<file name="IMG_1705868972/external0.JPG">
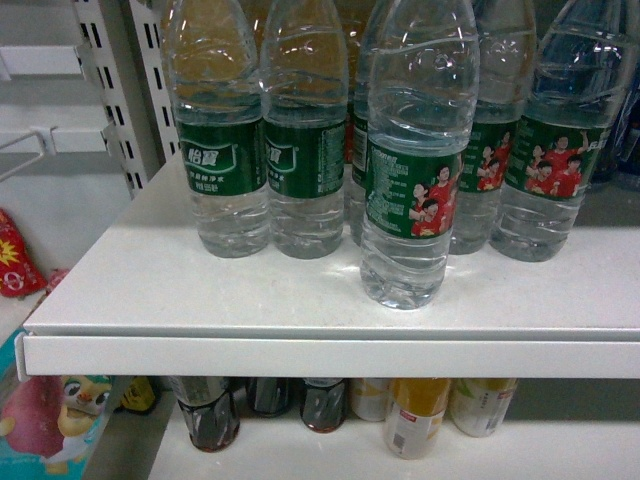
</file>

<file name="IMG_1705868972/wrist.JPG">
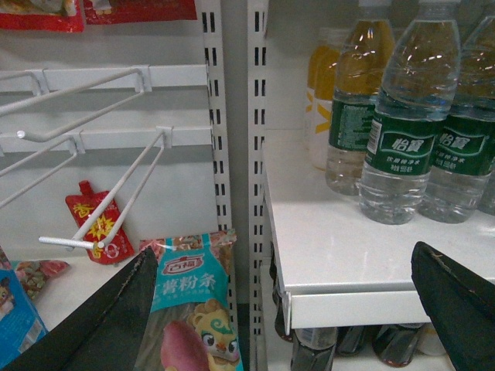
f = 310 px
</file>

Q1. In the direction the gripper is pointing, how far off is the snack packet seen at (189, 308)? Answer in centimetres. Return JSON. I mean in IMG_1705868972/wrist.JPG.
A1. {"result_cm": 24.6}

